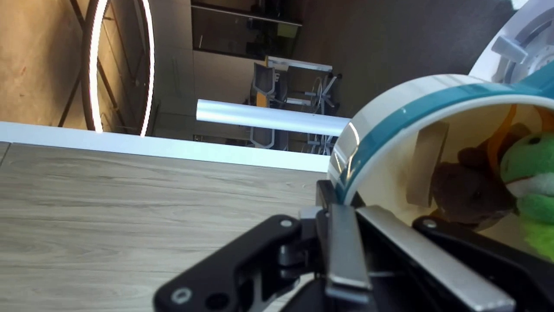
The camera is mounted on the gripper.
Question: Relative to the camera, is the surface at x=394, y=134 farther off than the surface at x=191, y=157? Answer yes or no.
Answer: No

Question: which is deeper the surface at x=147, y=224 or the surface at x=126, y=118
Tell me briefly.
Answer: The surface at x=126, y=118 is the more distant one.

Question: does the surface at x=400, y=131 sit closer to the lens than the surface at x=27, y=268 does
Answer yes or no.
Answer: Yes

Question: What's the z-distance of the surface at x=313, y=106 from the camera? Tell me briefly.
Answer: Somewhere near 16.9 ft.

Question: how far is the surface at x=313, y=106 from the surface at x=147, y=224 in real life
Tell me briefly.
Answer: I get 13.4 ft.

